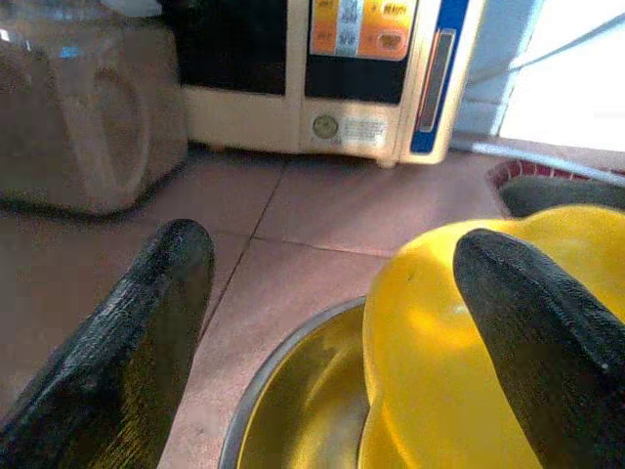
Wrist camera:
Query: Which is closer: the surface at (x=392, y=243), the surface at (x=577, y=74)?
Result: The surface at (x=392, y=243).
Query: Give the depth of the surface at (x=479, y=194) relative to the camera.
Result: 33.6 cm.
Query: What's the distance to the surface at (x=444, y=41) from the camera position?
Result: 27.0 cm.
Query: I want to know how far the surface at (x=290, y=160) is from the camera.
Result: 35.1 cm.
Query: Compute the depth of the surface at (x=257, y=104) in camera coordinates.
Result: 30.1 cm.
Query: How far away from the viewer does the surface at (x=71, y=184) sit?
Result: 23.2 cm.
